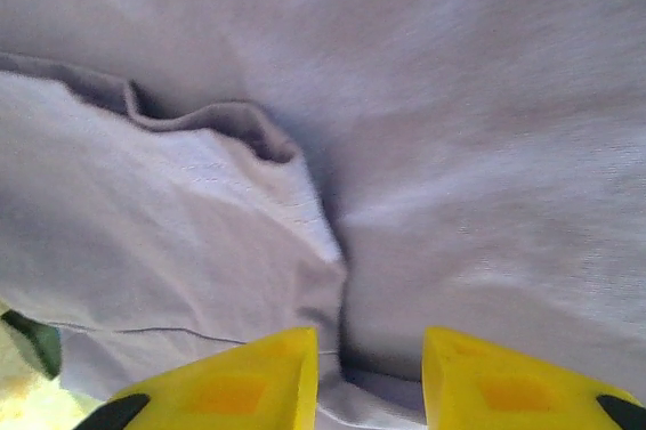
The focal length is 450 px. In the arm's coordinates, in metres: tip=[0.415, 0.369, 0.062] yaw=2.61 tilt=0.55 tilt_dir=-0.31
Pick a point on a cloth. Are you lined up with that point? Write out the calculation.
Cloth: at (495, 83)
Spot straight below the gripper: (439, 250)
Error right in the picture ≈ 0.008 m
Error up in the picture ≈ 0.048 m
Picture right, in the arm's axes = (cos(yaw), sin(yaw)) = (cos(2.61), sin(2.61)) = (-0.862, 0.507)
Picture up, in the arm's axes = (-sin(yaw), cos(yaw)) = (-0.507, -0.862)
Move = error right × picture right + error up × picture up = 0.008 × (-0.862, 0.507) + 0.048 × (-0.507, -0.862) = (-0.031, -0.037) m
New position = tip + move = (0.415, 0.369) + (-0.031, -0.037) = (0.384, 0.332) m
Length of the move = √((-0.031)² + (-0.037)²) = 0.048 m
Lined up (within 0.02 m)? 0.048 ≥ 0.02, so no
